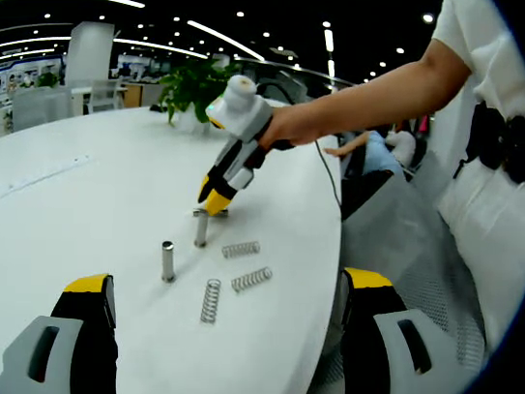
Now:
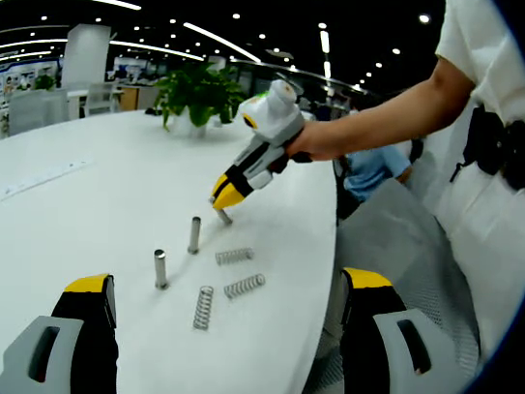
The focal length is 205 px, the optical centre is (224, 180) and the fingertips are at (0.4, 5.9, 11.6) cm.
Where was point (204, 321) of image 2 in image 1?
[211, 314]
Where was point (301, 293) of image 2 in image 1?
[306, 288]
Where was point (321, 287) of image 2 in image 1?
[327, 282]
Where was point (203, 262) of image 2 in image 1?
[210, 256]
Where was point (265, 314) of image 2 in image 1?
[272, 307]
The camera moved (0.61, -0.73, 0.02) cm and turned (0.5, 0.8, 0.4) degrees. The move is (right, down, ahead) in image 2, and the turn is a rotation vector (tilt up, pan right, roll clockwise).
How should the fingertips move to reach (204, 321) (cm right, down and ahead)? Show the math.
Same point in image 1: (211, 314)
Lens distortion: too large to triangulate
Estimated depth ≈ 18.6 cm
Right of the camera ≈ -2.1 cm
Down from the camera ≈ 15.4 cm
Offset = (right, down, depth) − fingertips = (-2.1, 15.4, 18.6) − (0.4, 5.9, 11.6) = (-2.5, 9.5, 7.0) cm
Between the fingers? no
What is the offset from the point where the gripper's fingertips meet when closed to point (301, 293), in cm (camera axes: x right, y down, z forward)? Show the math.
Same point in image 1: (306, 288)
Lens distortion: too large to triangulate
Estimated depth ≈ 23.5 cm
Right of the camera ≈ 10.5 cm
Down from the camera ≈ 15.4 cm
Offset = (right, down, depth) − fingertips = (10.5, 15.4, 23.5) − (0.4, 5.9, 11.6) = (10.1, 9.5, 11.9) cm
Between the fingers? no
